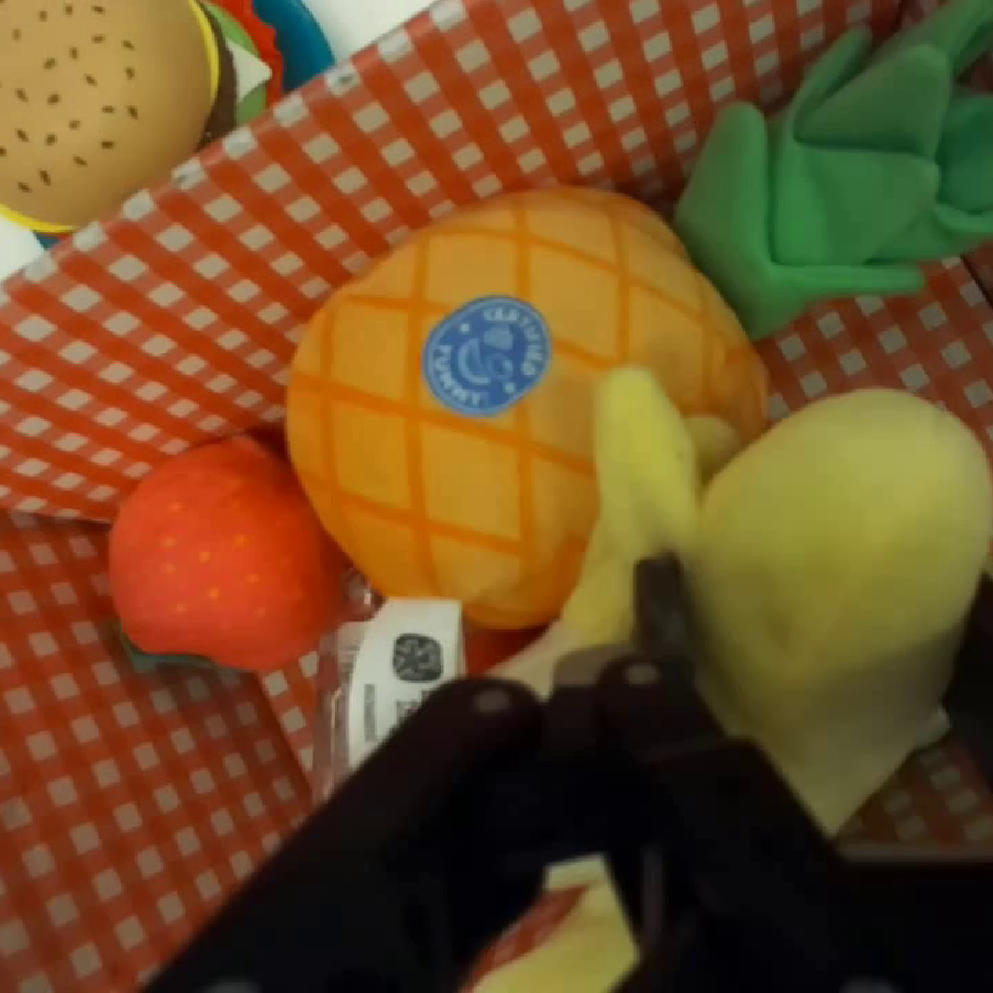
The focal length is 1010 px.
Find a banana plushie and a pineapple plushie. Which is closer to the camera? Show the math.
Banana plushie: at (824, 526), depth ≈ 14.6 cm
Pineapple plushie: at (548, 287), depth ≈ 18.0 cm
Comparison: 14.6 < 18.0
Answer: banana plushie
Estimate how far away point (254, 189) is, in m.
0.182
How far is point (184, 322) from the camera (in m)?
0.203
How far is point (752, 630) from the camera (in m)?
0.152
